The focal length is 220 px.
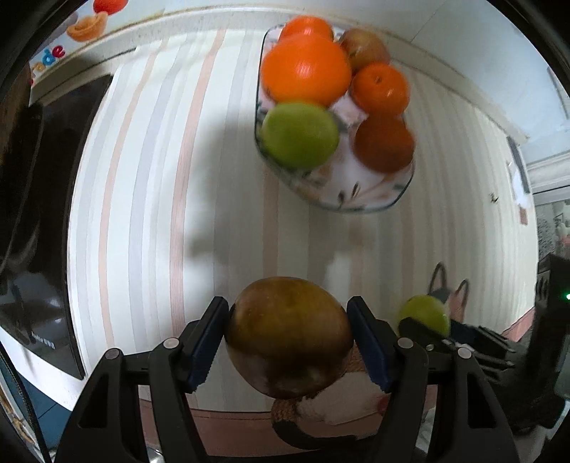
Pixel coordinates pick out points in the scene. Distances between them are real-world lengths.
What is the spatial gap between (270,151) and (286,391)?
0.148 metres

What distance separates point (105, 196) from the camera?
0.160m

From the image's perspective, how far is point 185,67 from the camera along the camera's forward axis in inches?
6.97

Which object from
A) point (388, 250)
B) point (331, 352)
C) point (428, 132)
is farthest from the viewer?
point (428, 132)

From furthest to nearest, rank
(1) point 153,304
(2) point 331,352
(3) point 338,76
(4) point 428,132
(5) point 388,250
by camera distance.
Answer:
1. (4) point 428,132
2. (5) point 388,250
3. (1) point 153,304
4. (3) point 338,76
5. (2) point 331,352

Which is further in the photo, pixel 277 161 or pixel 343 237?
pixel 343 237

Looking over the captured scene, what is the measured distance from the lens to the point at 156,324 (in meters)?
0.164

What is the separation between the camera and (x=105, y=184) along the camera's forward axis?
160 mm

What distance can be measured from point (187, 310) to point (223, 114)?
18.8cm

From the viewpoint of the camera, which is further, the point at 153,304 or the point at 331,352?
the point at 153,304

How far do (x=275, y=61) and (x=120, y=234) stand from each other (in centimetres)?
20.2

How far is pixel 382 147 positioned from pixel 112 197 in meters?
0.252

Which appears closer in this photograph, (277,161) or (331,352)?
(331,352)

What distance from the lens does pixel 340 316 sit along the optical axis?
3.98 inches

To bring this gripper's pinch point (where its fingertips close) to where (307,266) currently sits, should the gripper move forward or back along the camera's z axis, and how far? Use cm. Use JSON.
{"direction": "forward", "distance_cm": 5.8}

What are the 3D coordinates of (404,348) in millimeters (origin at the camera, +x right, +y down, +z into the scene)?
(46, 42, 69)

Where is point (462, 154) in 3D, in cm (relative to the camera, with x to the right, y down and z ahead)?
(27.3, -13.5, 23.8)

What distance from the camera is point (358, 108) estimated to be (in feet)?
0.657

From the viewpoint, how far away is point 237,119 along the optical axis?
18.5 cm

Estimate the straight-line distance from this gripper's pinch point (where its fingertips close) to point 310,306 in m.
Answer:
0.035

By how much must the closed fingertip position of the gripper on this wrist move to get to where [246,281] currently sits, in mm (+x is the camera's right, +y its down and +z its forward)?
(-34, -1, 49)

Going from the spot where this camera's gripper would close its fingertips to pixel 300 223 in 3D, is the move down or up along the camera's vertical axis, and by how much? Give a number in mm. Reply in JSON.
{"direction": "up", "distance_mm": 50}

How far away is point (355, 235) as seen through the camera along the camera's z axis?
0.197m

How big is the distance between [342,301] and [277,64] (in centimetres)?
21.0

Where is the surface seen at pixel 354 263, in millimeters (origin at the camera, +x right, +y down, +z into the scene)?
(62, 20, 196)

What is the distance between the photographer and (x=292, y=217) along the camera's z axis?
0.618ft

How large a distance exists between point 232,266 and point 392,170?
161 millimetres
